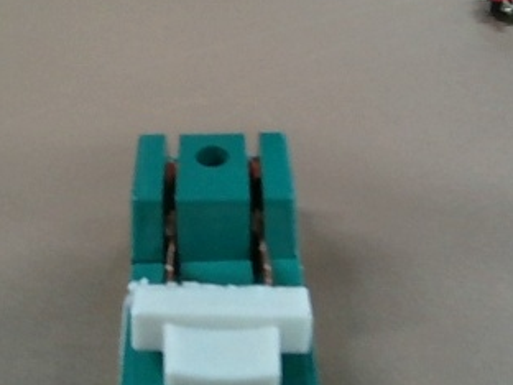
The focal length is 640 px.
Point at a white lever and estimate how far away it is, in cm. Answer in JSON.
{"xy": [221, 339], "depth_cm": 12.9}
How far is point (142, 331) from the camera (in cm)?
13.2
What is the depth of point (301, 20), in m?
0.324
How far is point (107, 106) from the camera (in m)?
0.269
